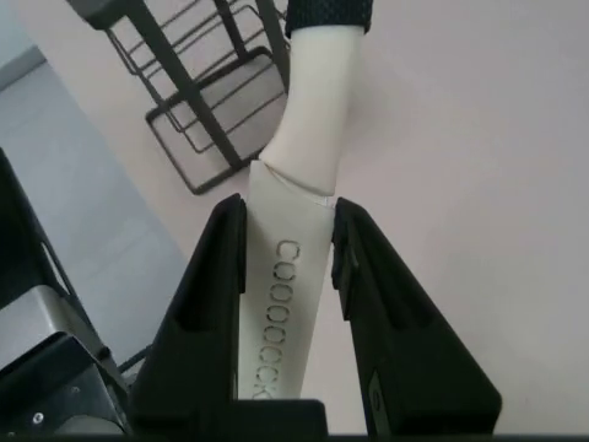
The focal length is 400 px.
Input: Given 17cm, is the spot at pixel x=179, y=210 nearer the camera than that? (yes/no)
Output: No.
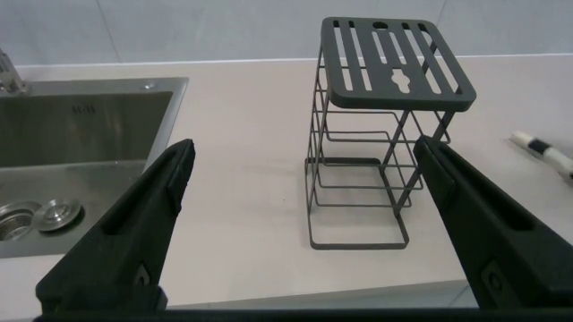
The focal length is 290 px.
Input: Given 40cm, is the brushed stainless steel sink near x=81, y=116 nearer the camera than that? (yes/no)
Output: No.
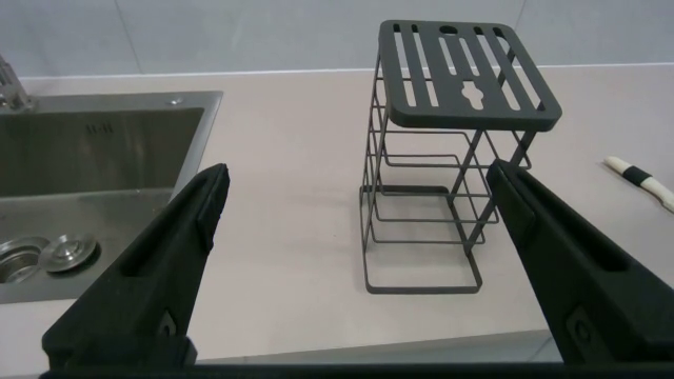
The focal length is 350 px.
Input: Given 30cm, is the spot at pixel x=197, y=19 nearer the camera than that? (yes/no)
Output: No.
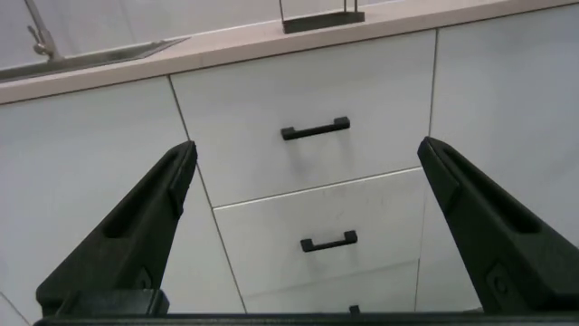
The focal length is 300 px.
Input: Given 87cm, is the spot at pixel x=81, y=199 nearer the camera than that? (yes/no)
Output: Yes.
